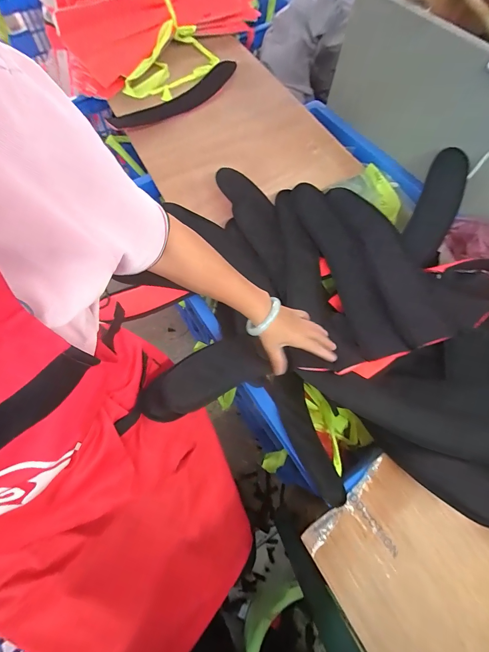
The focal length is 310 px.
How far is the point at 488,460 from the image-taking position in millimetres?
468

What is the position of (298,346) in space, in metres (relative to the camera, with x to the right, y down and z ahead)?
(0.088, 0.035, 0.534)

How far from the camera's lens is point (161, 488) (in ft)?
1.536

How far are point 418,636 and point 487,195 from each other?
0.760m

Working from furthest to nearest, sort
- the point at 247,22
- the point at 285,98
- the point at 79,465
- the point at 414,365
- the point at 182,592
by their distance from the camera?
the point at 247,22 > the point at 285,98 > the point at 414,365 > the point at 182,592 > the point at 79,465

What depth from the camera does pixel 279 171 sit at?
78.7 cm

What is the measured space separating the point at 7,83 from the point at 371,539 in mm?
631

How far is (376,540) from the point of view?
48.0 centimetres

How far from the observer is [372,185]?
0.800m

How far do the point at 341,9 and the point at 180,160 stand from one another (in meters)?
0.790

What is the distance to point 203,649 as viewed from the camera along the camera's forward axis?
66.7 centimetres

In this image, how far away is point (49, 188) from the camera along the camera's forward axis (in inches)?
7.22

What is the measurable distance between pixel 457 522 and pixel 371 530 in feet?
0.423

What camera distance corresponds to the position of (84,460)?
378 millimetres

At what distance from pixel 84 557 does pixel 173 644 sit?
15.3 cm

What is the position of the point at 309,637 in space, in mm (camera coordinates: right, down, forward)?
(142, 705, 722)

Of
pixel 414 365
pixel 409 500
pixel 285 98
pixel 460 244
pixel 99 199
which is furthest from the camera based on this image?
pixel 285 98

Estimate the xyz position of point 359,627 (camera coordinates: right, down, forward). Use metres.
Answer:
(0.151, 0.406, 0.434)

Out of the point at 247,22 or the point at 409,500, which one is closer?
the point at 409,500

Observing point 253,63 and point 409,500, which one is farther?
point 253,63

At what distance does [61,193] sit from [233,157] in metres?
0.712

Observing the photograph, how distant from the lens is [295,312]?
56.3 cm

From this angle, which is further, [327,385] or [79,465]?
[327,385]
